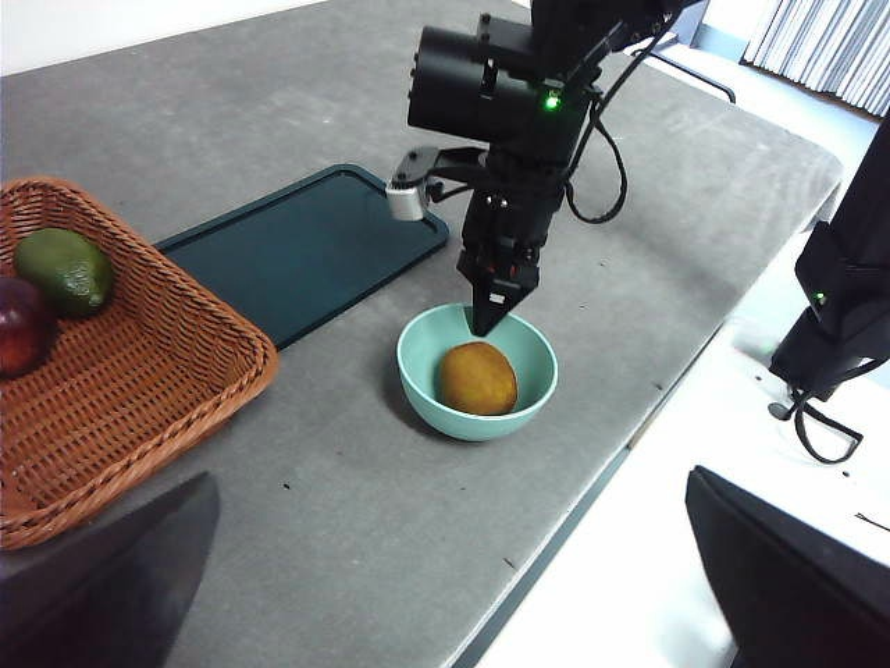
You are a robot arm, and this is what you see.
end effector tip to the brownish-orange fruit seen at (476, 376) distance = 34.1 centimeters
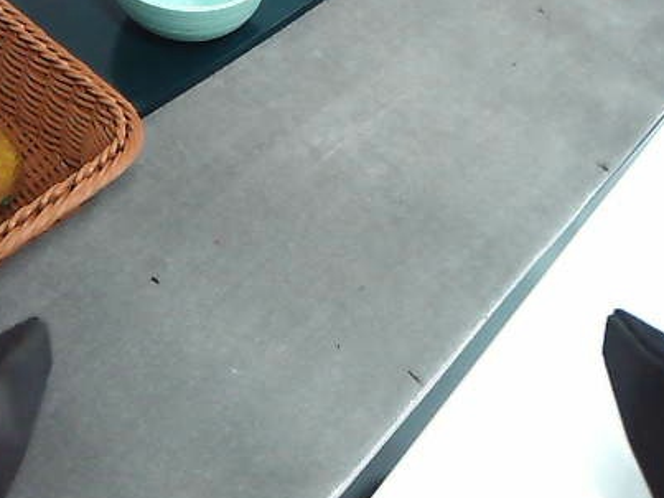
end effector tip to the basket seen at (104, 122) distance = 33.3 centimeters
